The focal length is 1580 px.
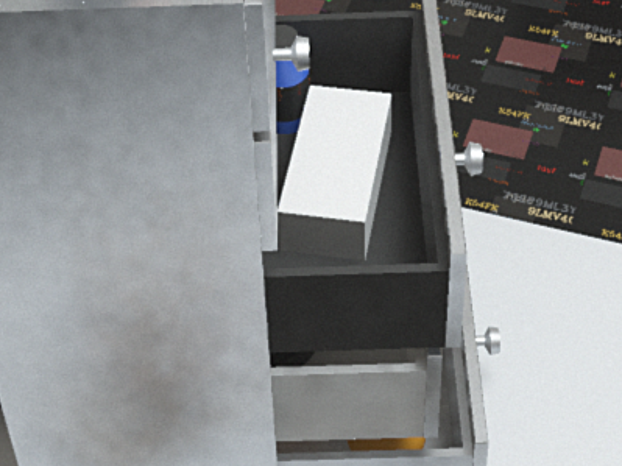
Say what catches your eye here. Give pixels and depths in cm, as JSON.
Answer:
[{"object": "box", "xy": [335, 173], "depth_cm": 131.9}]

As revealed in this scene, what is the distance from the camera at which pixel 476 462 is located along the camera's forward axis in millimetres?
1383

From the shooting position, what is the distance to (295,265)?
1319 mm

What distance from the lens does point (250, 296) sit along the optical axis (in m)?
1.191

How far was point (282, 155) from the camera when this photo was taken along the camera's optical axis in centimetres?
140.5

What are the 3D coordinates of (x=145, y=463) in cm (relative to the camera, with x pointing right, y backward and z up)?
(-14.1, -135.6, -19.7)

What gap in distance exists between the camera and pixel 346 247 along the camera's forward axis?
4.300ft

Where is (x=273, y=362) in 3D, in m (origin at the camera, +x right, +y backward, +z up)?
(-0.033, -1.379, -0.112)

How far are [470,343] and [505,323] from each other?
178 mm

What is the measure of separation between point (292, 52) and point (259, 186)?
15.1 cm

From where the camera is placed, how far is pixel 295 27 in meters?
1.392

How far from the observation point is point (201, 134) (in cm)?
106.1

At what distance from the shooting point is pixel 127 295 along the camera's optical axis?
118.7cm
